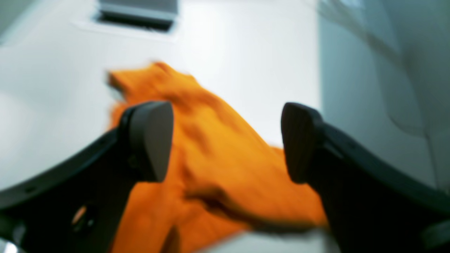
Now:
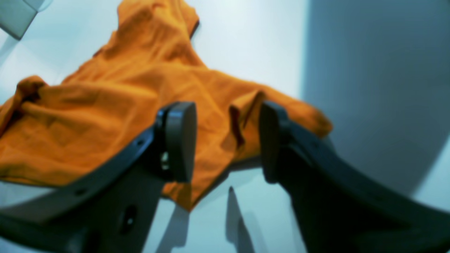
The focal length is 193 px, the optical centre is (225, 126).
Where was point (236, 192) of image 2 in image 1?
out of view
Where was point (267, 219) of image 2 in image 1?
out of view
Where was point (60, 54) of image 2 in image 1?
[30, 136]
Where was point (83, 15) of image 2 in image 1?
[70, 87]
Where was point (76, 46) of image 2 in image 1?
[58, 131]
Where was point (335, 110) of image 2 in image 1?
out of view
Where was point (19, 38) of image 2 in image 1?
out of view
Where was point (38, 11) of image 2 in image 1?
out of view
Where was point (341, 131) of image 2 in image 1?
out of view
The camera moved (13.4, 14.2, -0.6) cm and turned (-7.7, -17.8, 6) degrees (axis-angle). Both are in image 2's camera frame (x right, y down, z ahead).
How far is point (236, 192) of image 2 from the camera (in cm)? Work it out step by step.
In image 1: out of view, so can't triangulate
Depth by eye ≈ 19.4 cm
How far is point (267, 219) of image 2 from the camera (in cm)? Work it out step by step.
In image 1: out of view, so can't triangulate
Depth by eye ≈ 17.8 cm
